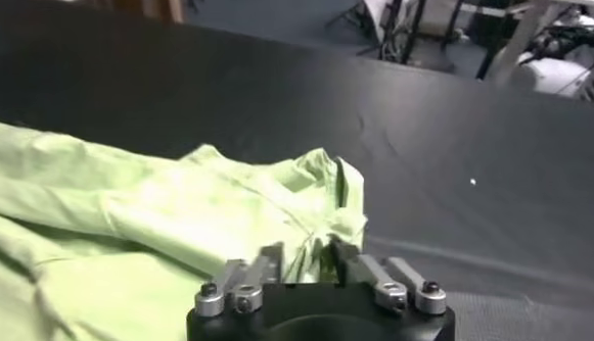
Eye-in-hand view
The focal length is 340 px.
Please give distance of point (223,163) from point (10,272). [meters] Answer in a sentence.
As the crow flies, point (223,163) to point (10,272) is 0.173 m.

Compare point (10,272) with point (476,5): which one is closer to the camera? Answer in a sentence.
Looking at point (10,272) and point (476,5), the camera sits closer to point (10,272).

In this picture, how far from the camera is point (432,126) (meters)? Answer in a sentence.
The scene depth at point (432,126) is 0.414 m.

I'm trying to tell which is farther from the camera, point (412,99) or point (223,163). Answer in a sentence.
Of point (412,99) and point (223,163), the one with the larger depth is point (412,99).

